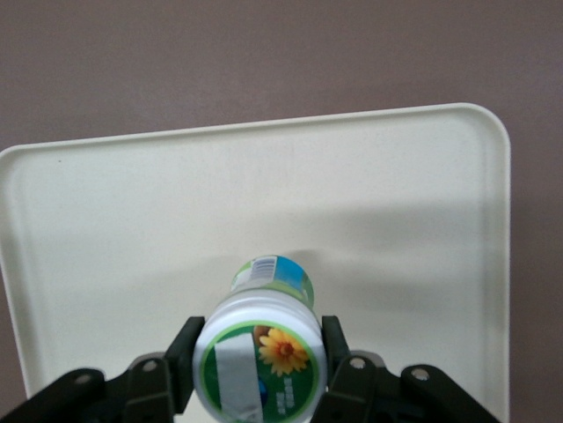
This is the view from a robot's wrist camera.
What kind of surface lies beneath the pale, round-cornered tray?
The tray is on a plain brownish-mauve surface.
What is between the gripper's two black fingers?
The gripper has a small white plastic container with a green flower label between its fingers.
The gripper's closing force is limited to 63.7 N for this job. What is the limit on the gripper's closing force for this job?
The closing force is limited to 63.7 N.
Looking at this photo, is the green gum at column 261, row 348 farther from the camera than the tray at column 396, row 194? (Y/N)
N
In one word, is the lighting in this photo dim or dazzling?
Dim
